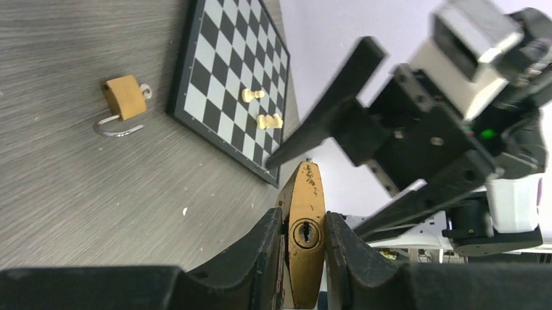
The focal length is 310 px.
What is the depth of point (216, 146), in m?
0.425
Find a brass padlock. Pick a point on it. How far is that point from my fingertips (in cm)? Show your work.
Where the fingertips would meet: pixel (300, 213), depth ≈ 14.9 cm
Brass padlock: pixel (127, 95), depth ≈ 29.1 cm
Forward = object depth − fingertip depth = 29.1 − 14.9 = 14.2 cm
Right of the fingertips ≈ -16.6 cm
Down from the fingertips ≈ -9.2 cm
Total distance = √(forward² + right² + down²) = √(14.2² + (-16.6)² + (-9.2)²) = 23.7 cm
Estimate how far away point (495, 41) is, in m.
0.158
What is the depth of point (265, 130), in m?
0.571
